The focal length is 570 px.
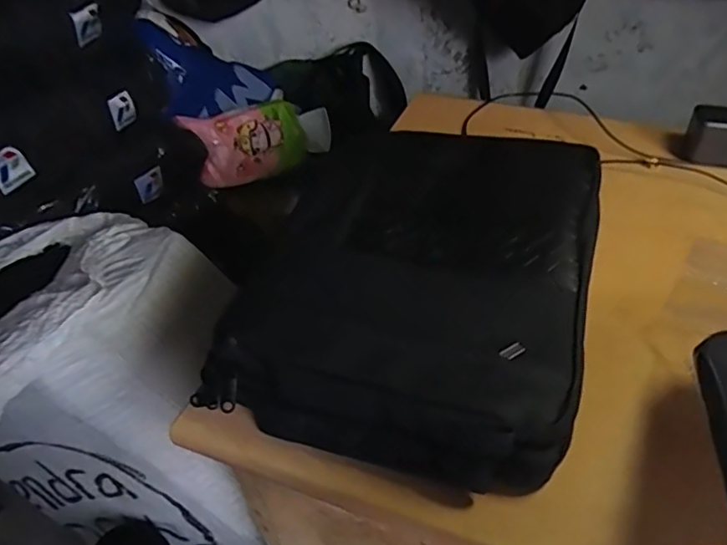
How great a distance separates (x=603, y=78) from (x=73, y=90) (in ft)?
3.321

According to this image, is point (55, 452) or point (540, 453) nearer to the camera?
point (540, 453)

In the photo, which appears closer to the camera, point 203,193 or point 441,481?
point 441,481

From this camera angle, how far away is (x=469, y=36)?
1218 millimetres

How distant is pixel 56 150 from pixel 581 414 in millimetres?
894

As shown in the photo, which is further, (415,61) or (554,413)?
(415,61)

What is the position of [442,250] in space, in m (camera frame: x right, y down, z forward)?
(0.070, -0.020, 0.504)

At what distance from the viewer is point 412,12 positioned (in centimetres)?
121.7

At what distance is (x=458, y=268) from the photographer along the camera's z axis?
19.22 inches

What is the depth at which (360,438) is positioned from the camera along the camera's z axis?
38.6 cm

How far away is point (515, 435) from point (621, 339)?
0.504 ft

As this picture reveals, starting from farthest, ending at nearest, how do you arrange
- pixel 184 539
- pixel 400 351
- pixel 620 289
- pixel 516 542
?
pixel 184 539
pixel 620 289
pixel 400 351
pixel 516 542

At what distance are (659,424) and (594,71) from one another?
38.73 inches

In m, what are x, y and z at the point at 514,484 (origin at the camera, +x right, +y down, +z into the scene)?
(0.100, 0.141, 0.375)

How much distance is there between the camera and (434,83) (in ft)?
4.387

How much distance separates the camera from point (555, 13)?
104.0cm

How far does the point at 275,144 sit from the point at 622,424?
40.73 inches

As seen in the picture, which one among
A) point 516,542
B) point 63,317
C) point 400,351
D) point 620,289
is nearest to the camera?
point 516,542

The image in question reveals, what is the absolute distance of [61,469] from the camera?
2.278ft

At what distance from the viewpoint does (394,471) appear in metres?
0.383

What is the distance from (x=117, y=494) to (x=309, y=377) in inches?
17.31

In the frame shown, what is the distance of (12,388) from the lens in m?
0.602

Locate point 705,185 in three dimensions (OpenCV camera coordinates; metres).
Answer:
(0.364, -0.092, 0.597)
